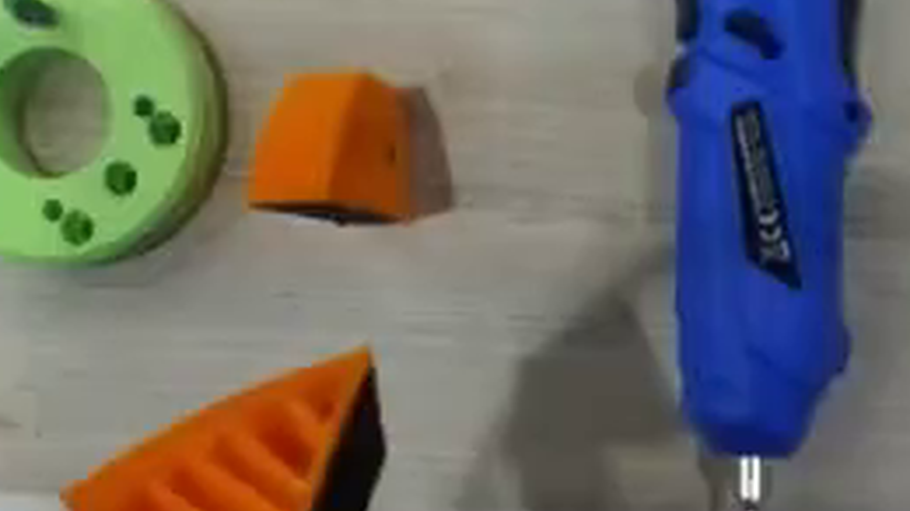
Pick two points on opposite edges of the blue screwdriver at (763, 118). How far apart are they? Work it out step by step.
True span ≈ 5.6 cm
Edge pixels: (674, 122), (870, 115)
Apparent span = √((870 − 674)² + (122 − 115)²) = 196 px
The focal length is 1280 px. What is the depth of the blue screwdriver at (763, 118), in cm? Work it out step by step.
Distance from the camera = focal length × true span / apparent span = 1280 × 5.6 / 196 = 36.6 cm
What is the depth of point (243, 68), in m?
0.389
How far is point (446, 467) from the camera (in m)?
0.388
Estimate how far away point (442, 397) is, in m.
0.388
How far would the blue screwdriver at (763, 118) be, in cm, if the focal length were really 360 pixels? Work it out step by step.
Distance from the camera = focal length × true span / apparent span = 360 × 5.6 / 196 = 10.3 cm
